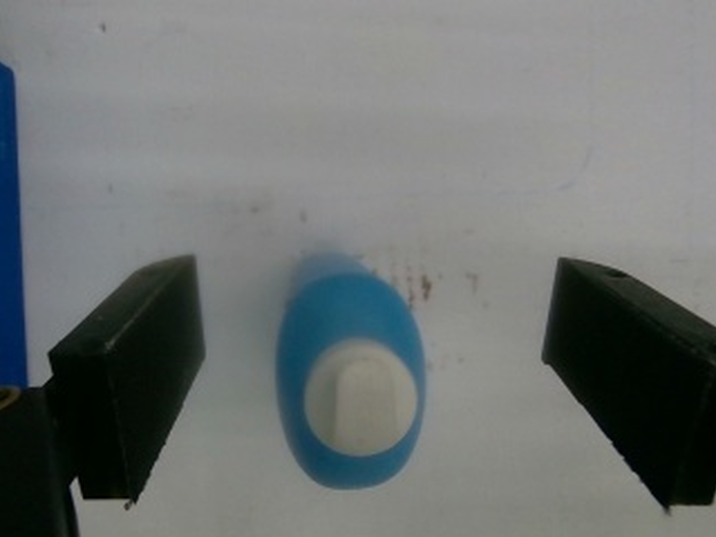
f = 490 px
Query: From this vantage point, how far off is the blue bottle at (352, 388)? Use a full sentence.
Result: From the viewpoint of this photo, the blue bottle at (352, 388) is 13.2 cm away.
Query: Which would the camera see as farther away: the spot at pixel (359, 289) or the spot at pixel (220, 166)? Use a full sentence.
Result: Of the spot at pixel (359, 289) and the spot at pixel (220, 166), the more remote from the camera is the spot at pixel (220, 166).
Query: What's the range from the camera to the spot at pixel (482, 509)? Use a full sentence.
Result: Looking through the camera, the spot at pixel (482, 509) is about 34.4 cm away.
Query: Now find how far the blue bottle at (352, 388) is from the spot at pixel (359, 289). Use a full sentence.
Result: Between the spot at pixel (359, 289) and the blue bottle at (352, 388), the distance is 4.4 cm.
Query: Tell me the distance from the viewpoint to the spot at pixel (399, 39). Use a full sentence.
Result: From where the picture was taken, the spot at pixel (399, 39) is about 31.9 cm away.
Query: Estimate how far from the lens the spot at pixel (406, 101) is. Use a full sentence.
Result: The distance from the camera to the spot at pixel (406, 101) is 32.2 cm.
